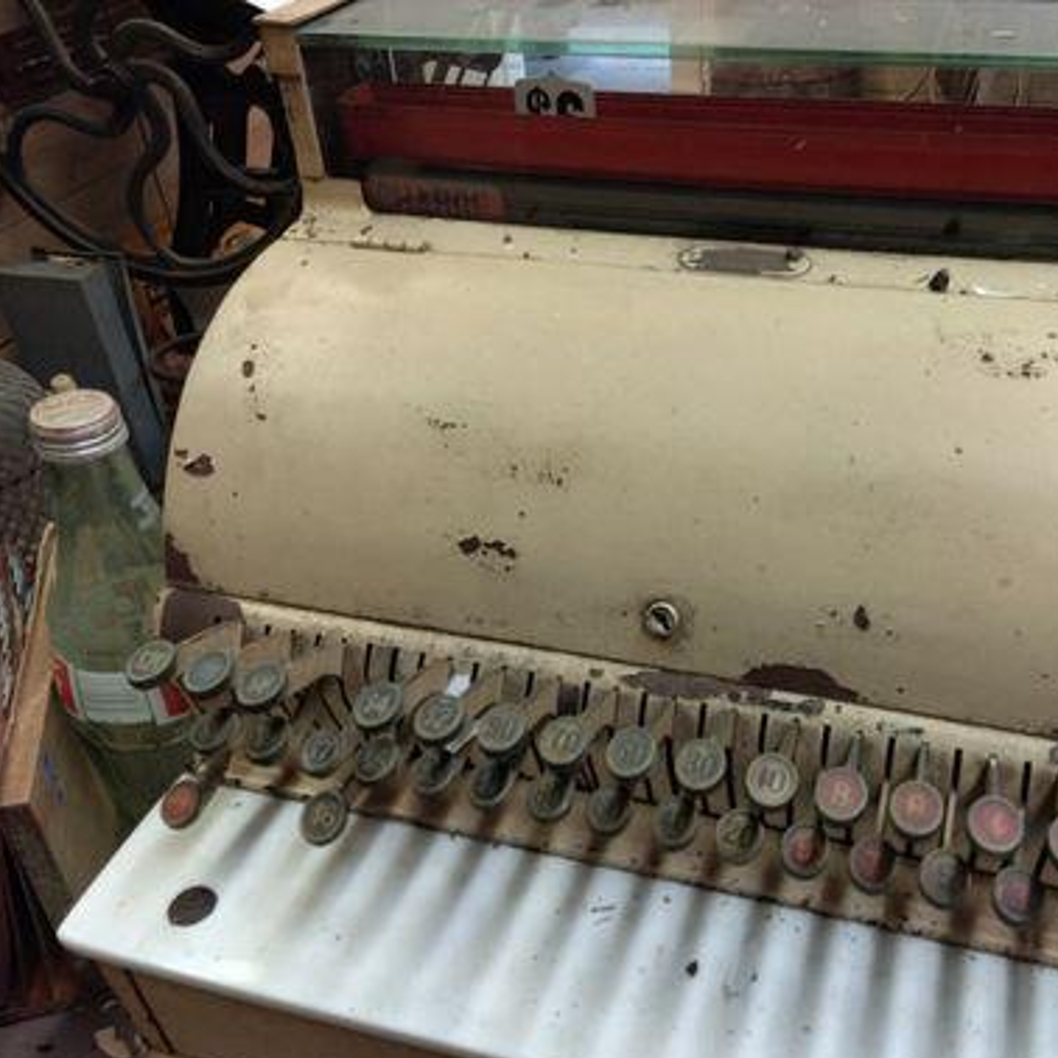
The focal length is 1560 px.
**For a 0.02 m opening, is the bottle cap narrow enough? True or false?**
false

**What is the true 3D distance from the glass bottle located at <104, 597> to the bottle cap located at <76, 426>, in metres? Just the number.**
0.111

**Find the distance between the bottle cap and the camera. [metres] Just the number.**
0.784

